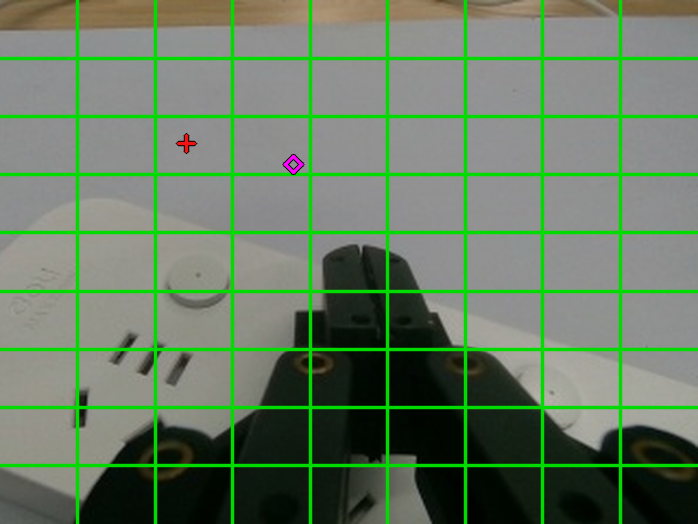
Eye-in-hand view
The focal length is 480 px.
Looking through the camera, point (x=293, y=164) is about 19.4 centimetres away.
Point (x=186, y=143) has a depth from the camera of 19.1 centimetres.
